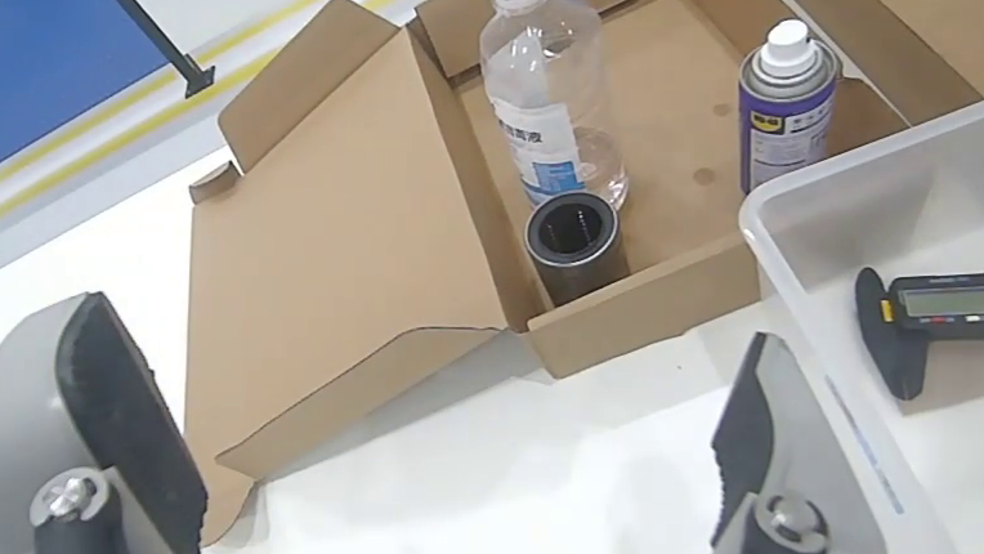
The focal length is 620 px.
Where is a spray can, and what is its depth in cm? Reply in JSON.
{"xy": [787, 84], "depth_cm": 28.8}
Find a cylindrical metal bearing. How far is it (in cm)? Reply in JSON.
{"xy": [576, 245], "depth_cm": 35.2}
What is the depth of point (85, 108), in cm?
261.3
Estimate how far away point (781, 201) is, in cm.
26.9
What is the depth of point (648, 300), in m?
0.316
